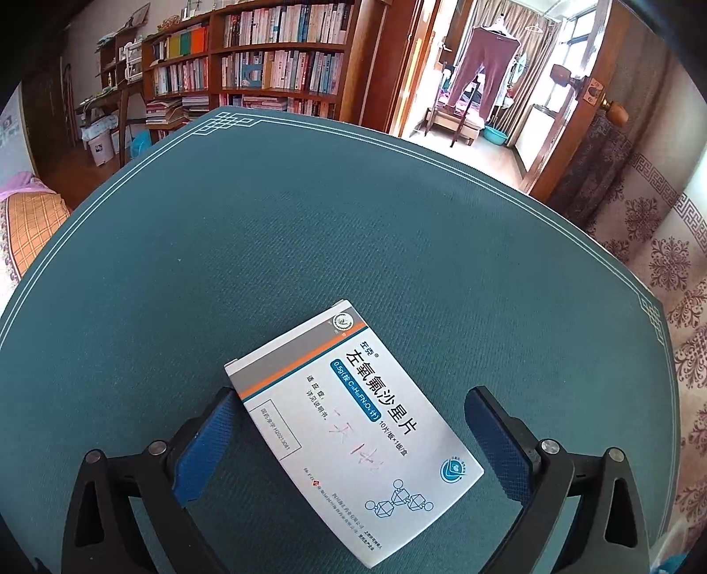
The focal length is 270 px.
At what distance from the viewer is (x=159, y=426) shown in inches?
3.77

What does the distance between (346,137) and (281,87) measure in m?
1.127

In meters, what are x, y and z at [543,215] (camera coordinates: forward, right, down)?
(0.241, 0.213, -0.108)

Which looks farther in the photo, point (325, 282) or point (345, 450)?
point (325, 282)

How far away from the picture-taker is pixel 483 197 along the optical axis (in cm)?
22.8

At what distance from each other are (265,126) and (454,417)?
33.4cm

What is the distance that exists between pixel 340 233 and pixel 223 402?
0.406ft

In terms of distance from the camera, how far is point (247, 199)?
17.8 cm

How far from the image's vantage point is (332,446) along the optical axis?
0.091 metres

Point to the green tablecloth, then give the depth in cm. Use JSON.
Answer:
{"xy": [309, 247], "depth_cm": 16.2}

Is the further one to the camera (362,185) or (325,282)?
(362,185)

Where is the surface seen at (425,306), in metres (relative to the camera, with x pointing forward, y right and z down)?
(0.152, 0.040, -0.002)

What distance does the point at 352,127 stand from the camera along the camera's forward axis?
0.269 meters

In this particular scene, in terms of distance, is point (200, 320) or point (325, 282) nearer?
point (200, 320)

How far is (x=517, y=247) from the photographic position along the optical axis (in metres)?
0.197

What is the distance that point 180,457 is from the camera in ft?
0.201

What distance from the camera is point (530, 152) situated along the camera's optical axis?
2415 mm

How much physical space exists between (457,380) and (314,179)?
181 millimetres

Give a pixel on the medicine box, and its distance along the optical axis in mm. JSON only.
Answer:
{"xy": [354, 424], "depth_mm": 96}
